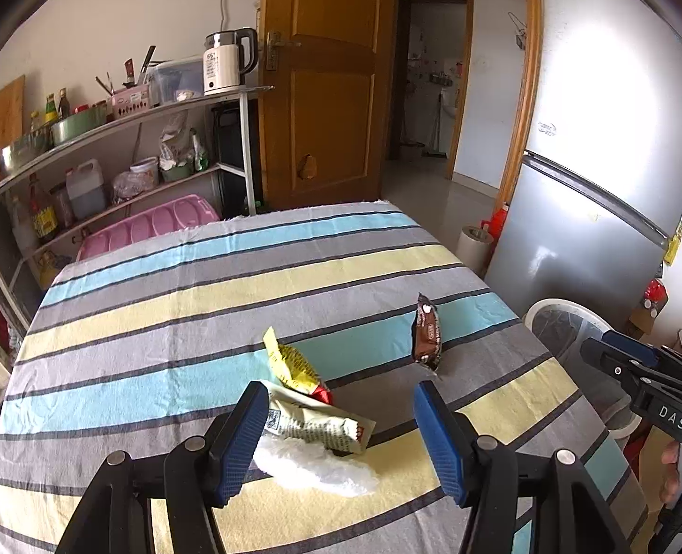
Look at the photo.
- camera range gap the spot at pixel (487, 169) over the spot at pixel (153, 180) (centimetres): 121.8
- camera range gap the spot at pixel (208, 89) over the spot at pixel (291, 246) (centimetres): 38.4
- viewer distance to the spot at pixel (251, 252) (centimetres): 33.9
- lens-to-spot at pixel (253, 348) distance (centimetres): 22.2
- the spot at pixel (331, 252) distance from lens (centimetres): 34.2
